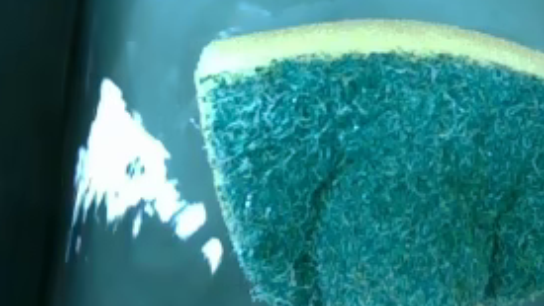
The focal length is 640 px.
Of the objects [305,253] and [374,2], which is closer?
[305,253]

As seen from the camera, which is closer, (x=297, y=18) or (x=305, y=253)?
(x=305, y=253)

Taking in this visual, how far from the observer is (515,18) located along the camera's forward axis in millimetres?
186

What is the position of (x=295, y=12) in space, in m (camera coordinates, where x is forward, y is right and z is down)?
(0.197, 0.008, -0.043)

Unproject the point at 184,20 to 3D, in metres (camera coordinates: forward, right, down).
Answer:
(0.202, -0.025, -0.040)

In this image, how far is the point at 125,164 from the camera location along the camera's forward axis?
0.666 feet

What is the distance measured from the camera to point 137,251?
20.1 centimetres

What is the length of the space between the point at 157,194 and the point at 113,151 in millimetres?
18

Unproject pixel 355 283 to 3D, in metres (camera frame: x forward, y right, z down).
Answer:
(0.075, 0.010, 0.015)

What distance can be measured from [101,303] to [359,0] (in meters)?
0.116

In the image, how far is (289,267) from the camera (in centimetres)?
7.8

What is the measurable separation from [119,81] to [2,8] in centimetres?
3.8

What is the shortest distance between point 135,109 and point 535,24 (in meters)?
0.124

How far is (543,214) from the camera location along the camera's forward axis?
7.5 cm

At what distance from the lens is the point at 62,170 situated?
20.6 cm

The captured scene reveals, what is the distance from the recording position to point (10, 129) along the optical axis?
18.7 centimetres

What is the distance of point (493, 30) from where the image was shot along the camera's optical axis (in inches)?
7.36

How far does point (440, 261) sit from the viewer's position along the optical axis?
7.3cm

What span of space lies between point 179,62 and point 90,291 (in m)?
0.071

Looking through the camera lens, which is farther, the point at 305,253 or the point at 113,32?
the point at 113,32

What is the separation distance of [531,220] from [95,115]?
0.155 metres
